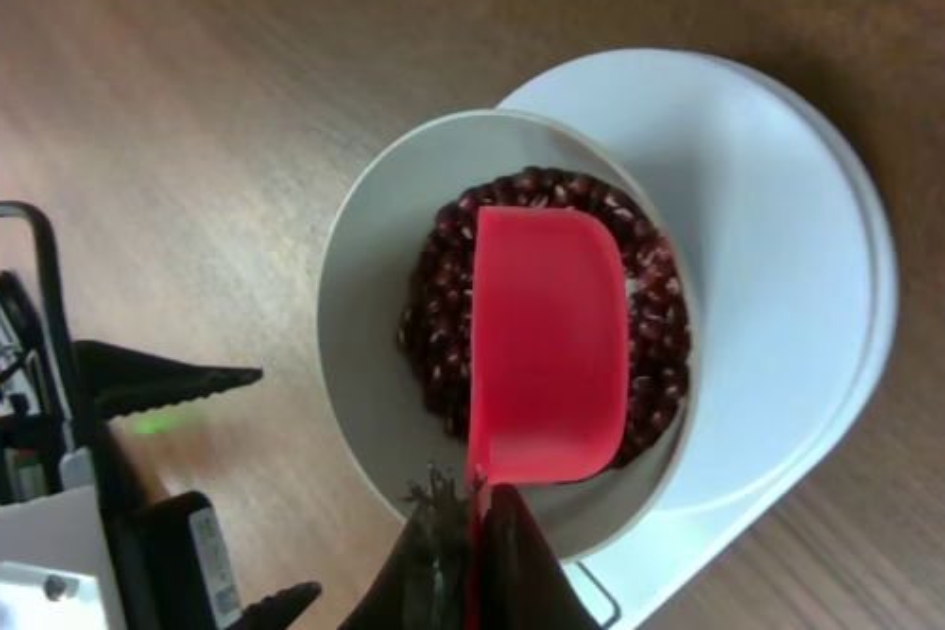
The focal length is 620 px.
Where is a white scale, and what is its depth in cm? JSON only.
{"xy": [745, 167], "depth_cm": 16.4}
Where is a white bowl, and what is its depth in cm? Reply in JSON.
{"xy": [384, 415], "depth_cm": 17.8}
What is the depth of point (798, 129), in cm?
15.8
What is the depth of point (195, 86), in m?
0.371
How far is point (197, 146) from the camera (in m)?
0.373
